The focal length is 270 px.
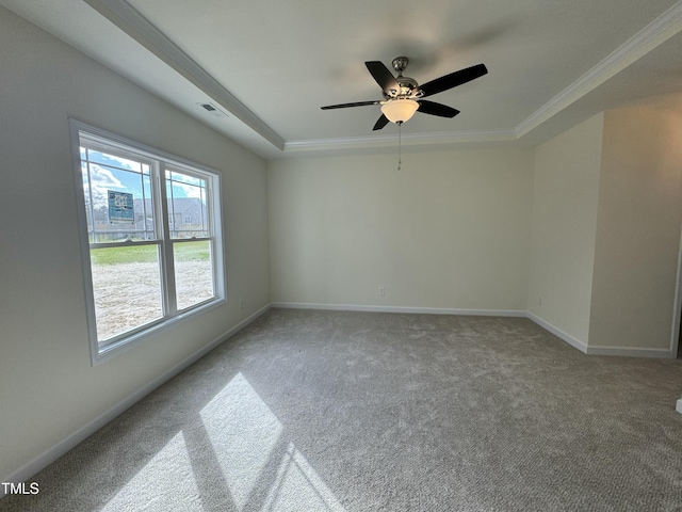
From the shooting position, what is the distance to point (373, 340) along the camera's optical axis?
11.3ft

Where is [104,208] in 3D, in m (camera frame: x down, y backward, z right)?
(-0.37, -2.10, -1.85)

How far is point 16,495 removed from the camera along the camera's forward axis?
1.43 metres

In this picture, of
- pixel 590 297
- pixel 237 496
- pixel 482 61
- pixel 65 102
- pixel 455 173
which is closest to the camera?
pixel 237 496

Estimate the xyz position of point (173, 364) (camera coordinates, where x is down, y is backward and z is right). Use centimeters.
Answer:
(106, -263, -165)

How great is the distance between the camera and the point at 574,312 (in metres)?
3.25

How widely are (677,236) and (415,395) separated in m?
3.28

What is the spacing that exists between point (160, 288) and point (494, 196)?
4656 millimetres

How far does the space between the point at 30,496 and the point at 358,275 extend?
3909 mm

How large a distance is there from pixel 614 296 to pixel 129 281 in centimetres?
490

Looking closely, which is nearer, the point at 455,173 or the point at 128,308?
the point at 128,308

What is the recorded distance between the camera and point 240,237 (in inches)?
155

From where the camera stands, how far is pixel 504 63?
7.28 feet

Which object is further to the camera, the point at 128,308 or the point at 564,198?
the point at 564,198

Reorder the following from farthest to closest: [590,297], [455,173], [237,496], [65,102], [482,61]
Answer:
[455,173]
[590,297]
[482,61]
[65,102]
[237,496]

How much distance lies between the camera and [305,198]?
4.69m

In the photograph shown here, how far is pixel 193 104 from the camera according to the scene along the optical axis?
8.46 feet

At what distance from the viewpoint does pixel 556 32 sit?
186 cm

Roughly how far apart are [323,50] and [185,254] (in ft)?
7.97

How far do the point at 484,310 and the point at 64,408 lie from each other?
4.92m

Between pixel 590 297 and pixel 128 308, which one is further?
pixel 590 297

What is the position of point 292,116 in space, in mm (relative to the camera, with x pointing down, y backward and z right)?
(-1678, -3230, -585)

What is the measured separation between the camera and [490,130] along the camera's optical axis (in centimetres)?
372
